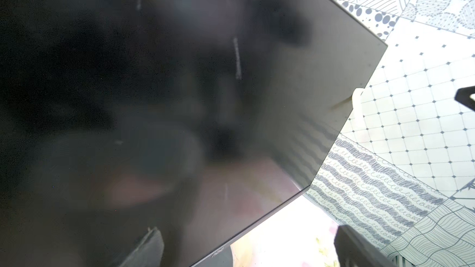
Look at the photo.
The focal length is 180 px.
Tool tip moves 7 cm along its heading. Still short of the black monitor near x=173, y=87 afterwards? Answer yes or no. No.
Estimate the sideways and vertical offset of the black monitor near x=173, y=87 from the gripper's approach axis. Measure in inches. 1.9 in to the left, 2.3 in up.
